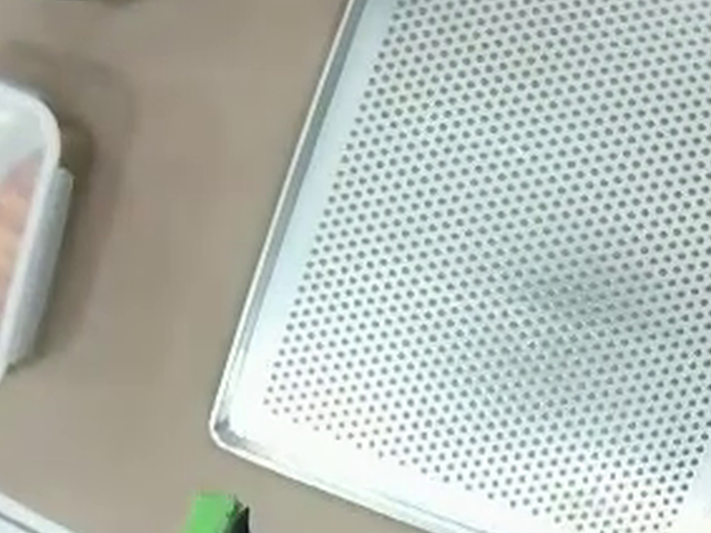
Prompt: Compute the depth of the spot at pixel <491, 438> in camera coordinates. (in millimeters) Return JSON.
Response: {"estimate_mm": 520}

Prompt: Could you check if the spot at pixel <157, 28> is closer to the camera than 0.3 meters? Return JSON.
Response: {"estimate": false}

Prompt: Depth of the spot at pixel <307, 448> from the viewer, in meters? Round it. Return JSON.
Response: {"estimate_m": 0.55}

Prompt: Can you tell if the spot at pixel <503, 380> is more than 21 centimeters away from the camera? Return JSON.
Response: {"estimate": true}

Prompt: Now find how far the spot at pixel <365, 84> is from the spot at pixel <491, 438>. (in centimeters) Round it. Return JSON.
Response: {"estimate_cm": 22}

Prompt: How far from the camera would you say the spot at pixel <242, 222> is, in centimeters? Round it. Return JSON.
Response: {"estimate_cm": 55}

